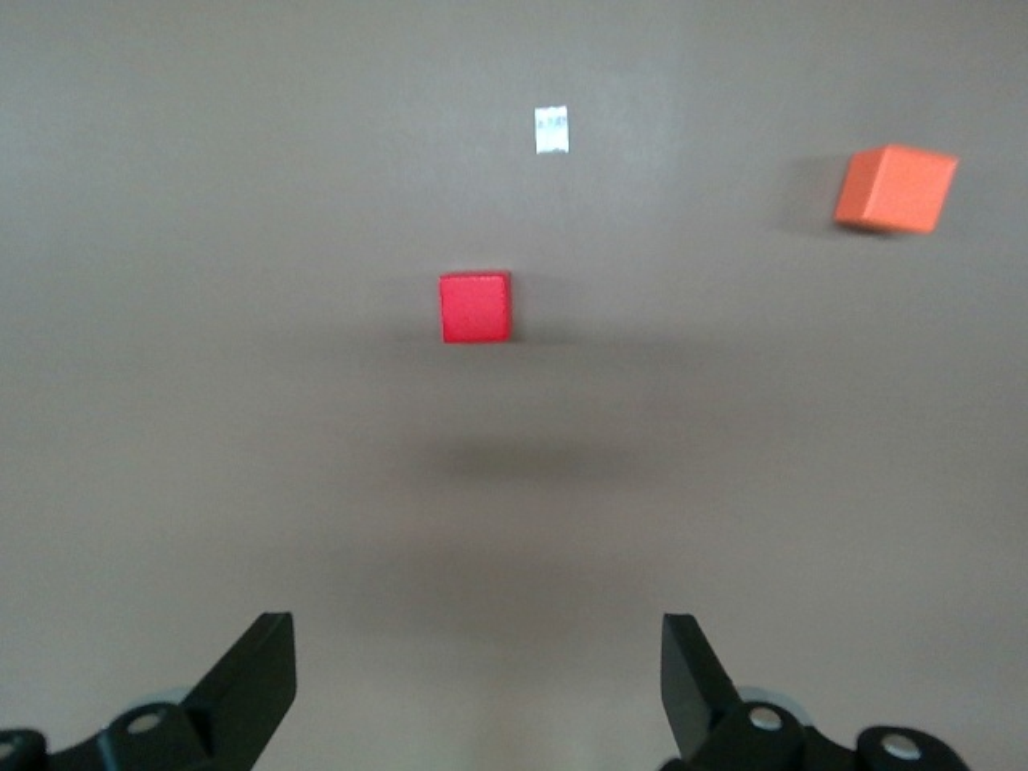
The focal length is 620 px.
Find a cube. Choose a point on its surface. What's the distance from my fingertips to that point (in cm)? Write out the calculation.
Where the fingertips would meet: at (479, 627), depth ≈ 16.4 cm
Cube: at (897, 185), depth ≈ 41.9 cm
Ahead = object depth − fingertip depth = 41.9 − 16.4 = 25.5 cm
Right of the fingertips ≈ 26.7 cm
Down from the fingertips ≈ -20.3 cm
Total distance = √(ahead² + right² + down²) = √(25.5² + 26.7² + (-20.3)²) = 42.1 cm
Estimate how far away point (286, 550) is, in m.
0.562
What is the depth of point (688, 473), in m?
0.526
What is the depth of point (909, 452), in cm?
51.3
